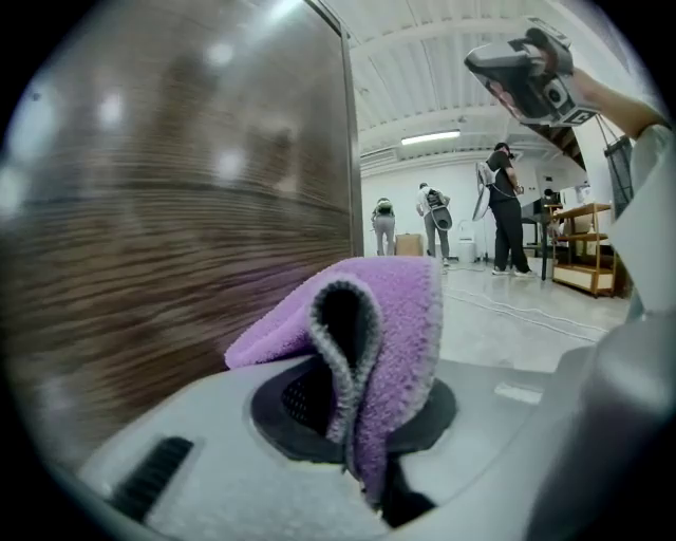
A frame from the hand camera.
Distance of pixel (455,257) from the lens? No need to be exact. 363 cm.
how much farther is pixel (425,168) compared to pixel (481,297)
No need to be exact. 278 cm.
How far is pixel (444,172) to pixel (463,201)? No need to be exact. 90 cm.
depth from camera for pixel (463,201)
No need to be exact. 336 cm.
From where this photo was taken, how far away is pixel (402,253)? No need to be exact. 356 cm.
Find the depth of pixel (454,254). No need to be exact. 366 cm.
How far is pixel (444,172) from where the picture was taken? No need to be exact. 346 cm.
